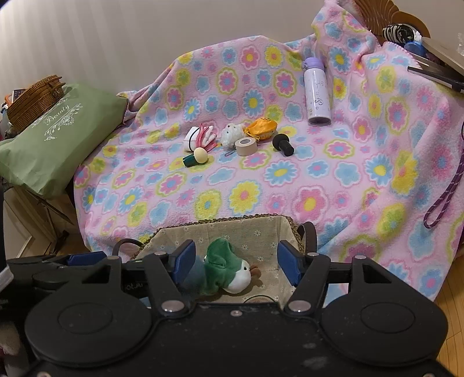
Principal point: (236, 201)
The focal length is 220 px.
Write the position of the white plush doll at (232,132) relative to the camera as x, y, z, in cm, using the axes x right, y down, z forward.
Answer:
-1.2, -14.0, 50.4
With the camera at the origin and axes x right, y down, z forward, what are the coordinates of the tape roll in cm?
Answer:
2.1, -10.1, 47.2
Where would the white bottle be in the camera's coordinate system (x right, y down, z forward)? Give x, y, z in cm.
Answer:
20.3, -21.6, 48.8
